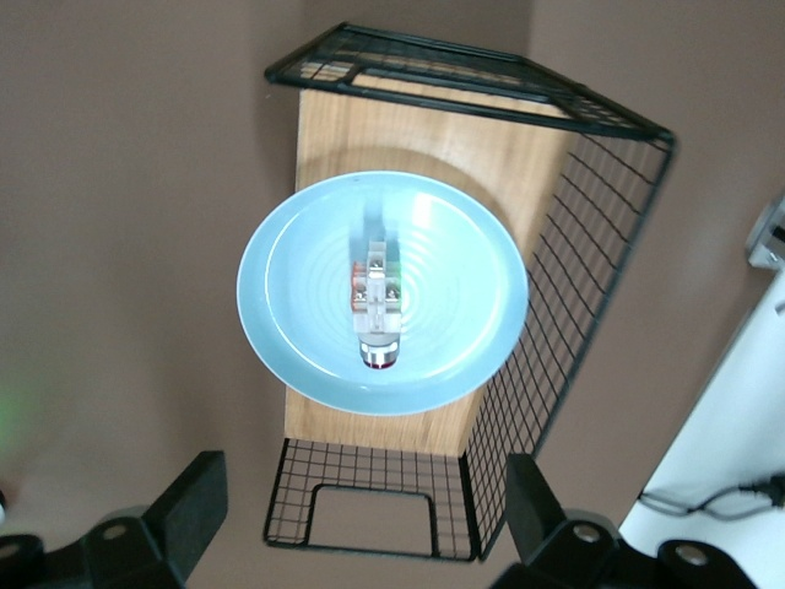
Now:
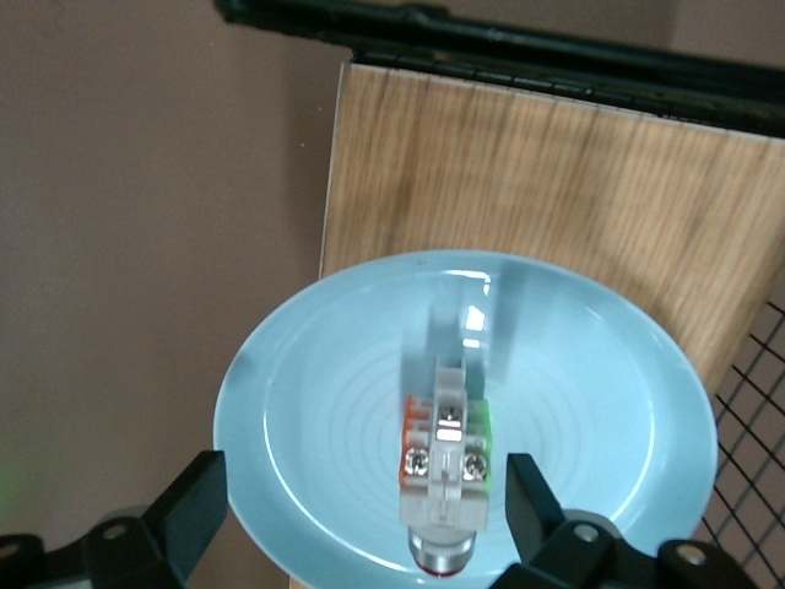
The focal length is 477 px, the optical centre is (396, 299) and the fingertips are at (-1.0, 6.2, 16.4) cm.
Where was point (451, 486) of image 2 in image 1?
[380, 305]
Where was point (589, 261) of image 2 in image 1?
[453, 177]
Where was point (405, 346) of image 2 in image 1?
[350, 232]
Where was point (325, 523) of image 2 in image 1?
[307, 354]
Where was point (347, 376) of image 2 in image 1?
[316, 253]
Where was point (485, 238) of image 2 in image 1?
[392, 164]
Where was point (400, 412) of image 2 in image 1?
[350, 274]
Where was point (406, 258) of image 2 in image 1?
[347, 177]
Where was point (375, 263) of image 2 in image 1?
[329, 181]
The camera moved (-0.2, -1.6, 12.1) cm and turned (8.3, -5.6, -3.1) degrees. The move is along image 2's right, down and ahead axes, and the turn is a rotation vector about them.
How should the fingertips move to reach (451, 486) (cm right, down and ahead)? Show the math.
Same point in image 1: (380, 305)
Lens distortion: small
Corrected for the turn = (380, 305) rotated by (-8.3, 5.6, 3.1) degrees = (425, 375)
Disparity in y = 375 - 486 = -111 px
Pixels from centre = 375 - 299 = 76 px
Depth = (focal length × move down - pixels from centre × move ahead) / disparity = (477 × (-1.6) - 76 × 12.1) / (-111) = (-763.2 - 919.6) / (-111) = -1682.8 / (-111) = 15.2 cm
Right of the camera = (x - centre x) × depth / focal length = (451 - 396) × 15.2 / 477 = 1.8 cm
Down from the camera = (y - centre y) × depth / focal length = (486 - 299) × 15.2 / 477 = 6.0 cm
Offset = (right, down, depth) - fingertips = (1.8, 6.0, 15.2) - (-1.0, 6.2, 16.4) = (2.8, -0.2, -1.2) cm
Between the fingers? maybe
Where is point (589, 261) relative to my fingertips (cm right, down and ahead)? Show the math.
Same point in image 1: (453, 177)
Lens distortion: small
Corrected for the turn = (453, 177) rotated by (-8.3, 5.6, 3.1) degrees = (504, 252)
Disparity in x = 504 - 589 = -85 px
Pixels from centre = 504 - 396 = 108 px
Depth = (focal length × move right - pixels from centre × move ahead) / disparity = (477 × (-0.2) - 108 × 12.1) / (-85) = (-95.4 - 1306.8) / (-85) = -1402.2 / (-85) = 16.5 cm
Right of the camera = (x - centre x) × depth / focal length = (589 - 396) × 16.5 / 477 = 6.7 cm
Down from the camera = (y - centre y) × depth / focal length = (261 - 299) × 16.5 / 477 = -1.3 cm
Offset = (right, down, depth) - fingertips = (6.7, -1.3, 16.5) - (-1.0, 6.2, 16.4) = (7.7, -7.5, 0.1) cm
Between the fingers? no
